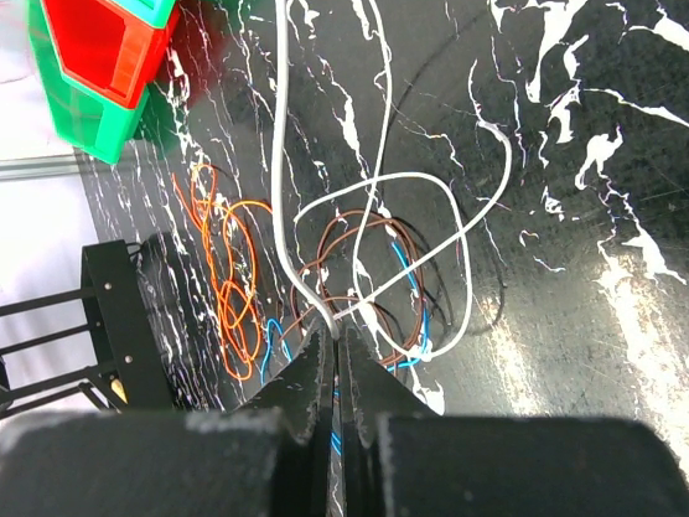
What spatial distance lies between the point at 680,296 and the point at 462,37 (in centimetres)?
12.9

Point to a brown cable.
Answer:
(383, 221)

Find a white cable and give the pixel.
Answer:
(279, 86)

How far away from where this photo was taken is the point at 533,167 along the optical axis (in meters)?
0.190

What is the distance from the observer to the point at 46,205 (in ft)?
2.889

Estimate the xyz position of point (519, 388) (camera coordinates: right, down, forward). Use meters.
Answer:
(0.078, 0.058, 0.215)

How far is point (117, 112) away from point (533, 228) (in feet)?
1.449

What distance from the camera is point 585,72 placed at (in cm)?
16.8

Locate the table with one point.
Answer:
(635, 148)

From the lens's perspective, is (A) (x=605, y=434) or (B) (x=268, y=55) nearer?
(A) (x=605, y=434)

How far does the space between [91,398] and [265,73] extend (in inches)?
27.46

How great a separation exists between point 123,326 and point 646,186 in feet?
1.920

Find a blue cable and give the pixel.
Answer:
[410, 278]

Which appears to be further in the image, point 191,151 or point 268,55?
point 191,151

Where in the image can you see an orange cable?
(236,303)

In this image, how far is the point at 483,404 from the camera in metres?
0.234

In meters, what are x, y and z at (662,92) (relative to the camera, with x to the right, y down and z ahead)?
(0.099, -0.052, 0.151)

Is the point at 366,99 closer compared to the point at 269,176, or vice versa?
the point at 366,99

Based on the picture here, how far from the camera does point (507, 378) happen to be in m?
0.220

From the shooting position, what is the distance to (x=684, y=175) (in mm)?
151

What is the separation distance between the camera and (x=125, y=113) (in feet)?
1.582

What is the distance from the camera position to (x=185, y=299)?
55.0 centimetres
